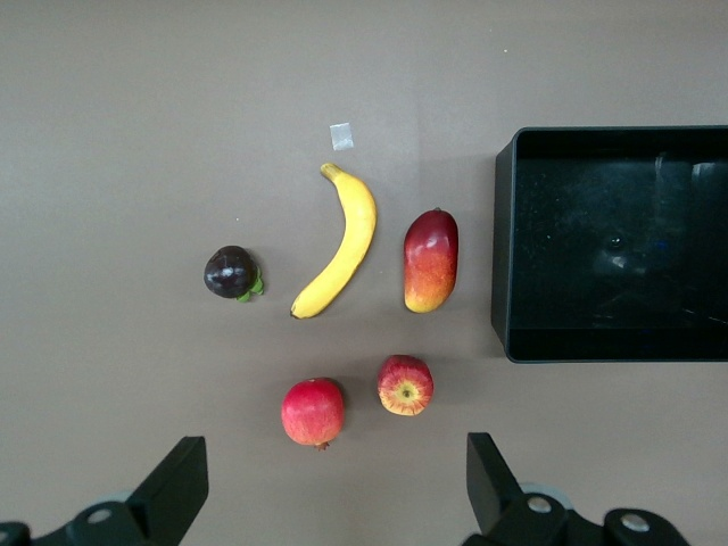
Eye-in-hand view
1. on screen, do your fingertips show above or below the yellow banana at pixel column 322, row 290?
below
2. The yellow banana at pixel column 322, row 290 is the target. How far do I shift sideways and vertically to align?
left by 4.3 centimetres; up by 1.6 centimetres
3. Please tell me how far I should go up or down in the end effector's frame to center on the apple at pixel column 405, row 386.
down by 9.4 centimetres
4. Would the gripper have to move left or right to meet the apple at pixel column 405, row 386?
right
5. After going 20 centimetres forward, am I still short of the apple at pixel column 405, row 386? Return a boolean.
true
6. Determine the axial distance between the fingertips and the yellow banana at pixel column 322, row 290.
approx. 36.0 centimetres
